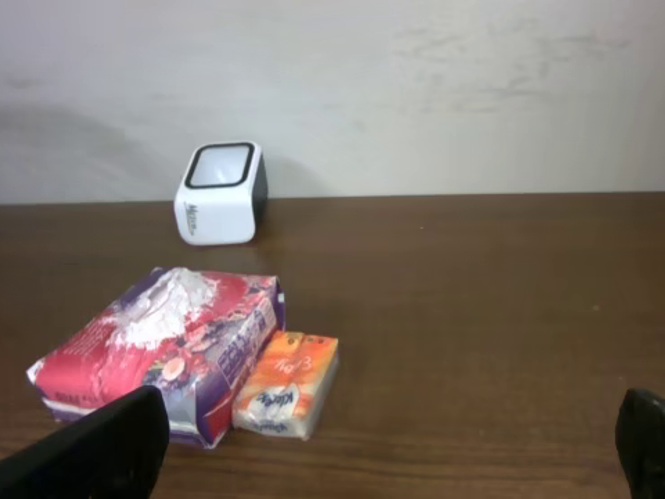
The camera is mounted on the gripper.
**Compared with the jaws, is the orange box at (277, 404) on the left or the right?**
The orange box at (277, 404)? left.

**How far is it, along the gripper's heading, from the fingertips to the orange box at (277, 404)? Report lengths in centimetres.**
14.6 cm forward.

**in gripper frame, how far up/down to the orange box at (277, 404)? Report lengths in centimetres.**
Move 13.8 cm down.

